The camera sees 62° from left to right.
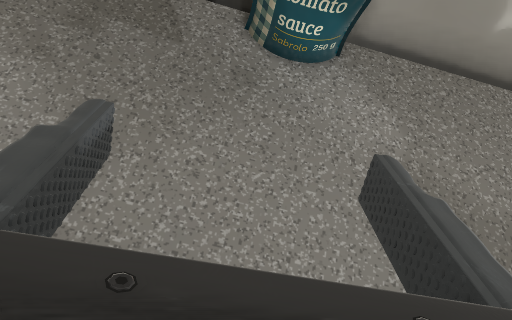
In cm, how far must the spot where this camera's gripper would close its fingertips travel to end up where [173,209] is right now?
13.8

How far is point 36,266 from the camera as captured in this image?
65 millimetres

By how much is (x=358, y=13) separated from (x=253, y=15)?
0.09m

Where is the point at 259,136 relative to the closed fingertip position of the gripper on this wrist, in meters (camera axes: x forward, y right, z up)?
(0.168, 0.008, 0.017)

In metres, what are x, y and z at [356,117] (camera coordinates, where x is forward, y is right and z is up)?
(0.385, 0.090, 0.038)

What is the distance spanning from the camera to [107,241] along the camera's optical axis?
287mm

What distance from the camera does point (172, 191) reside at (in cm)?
31.4

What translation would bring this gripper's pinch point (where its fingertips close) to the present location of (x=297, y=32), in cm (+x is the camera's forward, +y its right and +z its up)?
(18.6, 4.1, 10.7)

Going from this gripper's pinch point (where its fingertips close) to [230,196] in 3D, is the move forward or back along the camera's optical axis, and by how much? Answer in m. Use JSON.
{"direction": "forward", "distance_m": 0.136}

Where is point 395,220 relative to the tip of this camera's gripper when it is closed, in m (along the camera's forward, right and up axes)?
(-0.031, 0.056, -0.024)

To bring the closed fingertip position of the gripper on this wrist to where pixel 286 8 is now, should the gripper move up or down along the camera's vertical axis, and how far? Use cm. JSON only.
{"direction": "up", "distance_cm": 12.3}

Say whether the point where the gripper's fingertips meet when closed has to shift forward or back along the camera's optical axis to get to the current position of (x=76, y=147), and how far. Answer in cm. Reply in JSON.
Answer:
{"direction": "back", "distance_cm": 5.2}

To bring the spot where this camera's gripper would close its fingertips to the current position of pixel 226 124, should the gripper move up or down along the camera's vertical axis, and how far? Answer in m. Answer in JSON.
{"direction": "up", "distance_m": 0.027}

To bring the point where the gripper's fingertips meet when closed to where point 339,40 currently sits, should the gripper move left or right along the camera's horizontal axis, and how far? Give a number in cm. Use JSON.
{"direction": "right", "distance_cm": 8.2}

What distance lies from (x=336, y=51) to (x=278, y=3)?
0.275 feet

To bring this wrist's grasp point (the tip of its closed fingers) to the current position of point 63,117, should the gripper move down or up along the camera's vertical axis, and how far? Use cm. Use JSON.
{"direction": "up", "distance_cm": 3.0}

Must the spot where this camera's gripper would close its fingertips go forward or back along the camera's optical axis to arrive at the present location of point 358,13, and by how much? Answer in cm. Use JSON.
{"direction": "forward", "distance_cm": 18.8}

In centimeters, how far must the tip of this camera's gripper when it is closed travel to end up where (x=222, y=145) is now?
15.8

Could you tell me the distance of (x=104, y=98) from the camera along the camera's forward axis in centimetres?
34.1

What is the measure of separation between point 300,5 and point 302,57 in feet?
0.18
